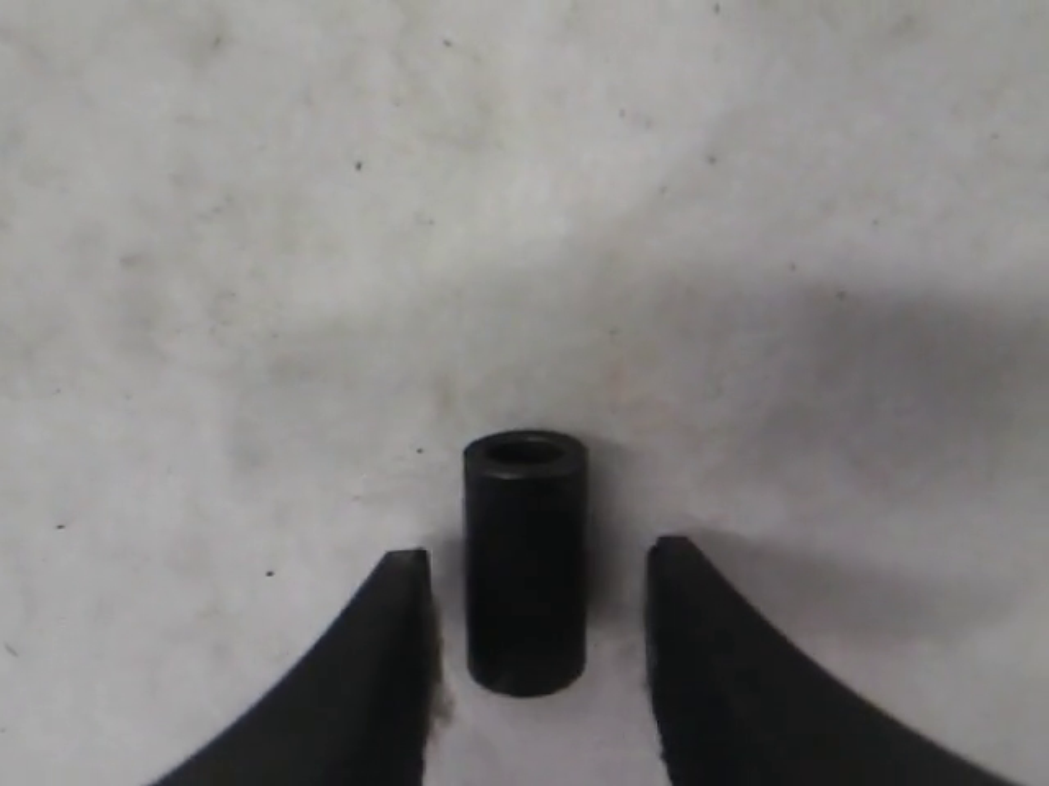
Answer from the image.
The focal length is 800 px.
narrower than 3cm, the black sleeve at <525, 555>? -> Yep
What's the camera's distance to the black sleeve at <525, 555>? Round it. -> About 10cm
